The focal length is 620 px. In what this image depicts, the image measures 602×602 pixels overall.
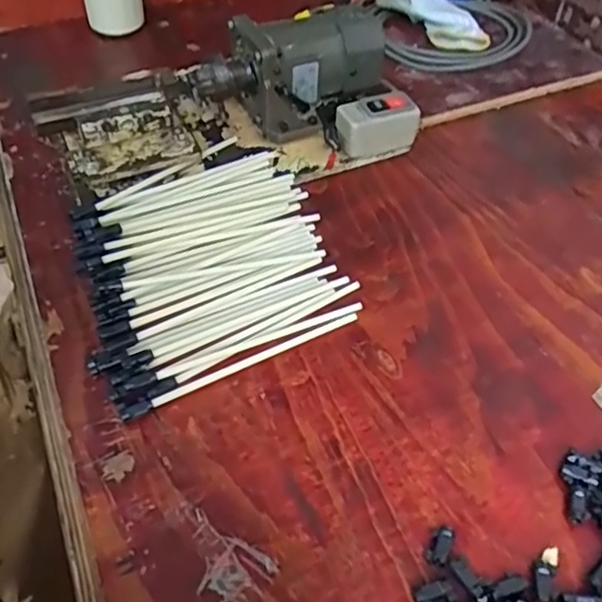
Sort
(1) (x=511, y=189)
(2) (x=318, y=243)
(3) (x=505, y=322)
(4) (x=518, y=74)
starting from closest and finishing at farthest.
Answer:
(3) (x=505, y=322) → (2) (x=318, y=243) → (1) (x=511, y=189) → (4) (x=518, y=74)

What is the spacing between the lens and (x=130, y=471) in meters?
0.430

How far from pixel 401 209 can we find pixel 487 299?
0.138 meters

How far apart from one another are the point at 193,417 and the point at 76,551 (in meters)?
0.113

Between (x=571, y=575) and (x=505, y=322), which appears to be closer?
(x=571, y=575)

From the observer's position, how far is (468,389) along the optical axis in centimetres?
48.0

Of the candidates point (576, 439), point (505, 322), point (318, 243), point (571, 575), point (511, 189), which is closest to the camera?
point (571, 575)

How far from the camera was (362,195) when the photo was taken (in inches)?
24.89

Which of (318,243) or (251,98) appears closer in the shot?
(318,243)

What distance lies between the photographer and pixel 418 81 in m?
0.754

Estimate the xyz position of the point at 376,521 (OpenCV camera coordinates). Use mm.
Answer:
(49, 143, 411)

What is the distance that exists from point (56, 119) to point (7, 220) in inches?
4.30

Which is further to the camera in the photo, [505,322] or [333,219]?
[333,219]

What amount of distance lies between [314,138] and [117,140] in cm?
20.6

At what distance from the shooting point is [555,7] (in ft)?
2.782

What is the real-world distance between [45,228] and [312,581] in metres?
0.403

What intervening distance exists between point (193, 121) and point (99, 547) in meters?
0.460

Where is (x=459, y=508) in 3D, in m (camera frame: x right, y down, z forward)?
(0.105, 0.137, 0.418)

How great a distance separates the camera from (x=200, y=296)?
526 millimetres

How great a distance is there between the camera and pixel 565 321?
52.4 centimetres

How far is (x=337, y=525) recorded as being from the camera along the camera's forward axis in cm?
41.0

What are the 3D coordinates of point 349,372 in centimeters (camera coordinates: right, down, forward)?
(3.8, 5.6, 49.0)

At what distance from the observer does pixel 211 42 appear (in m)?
0.841
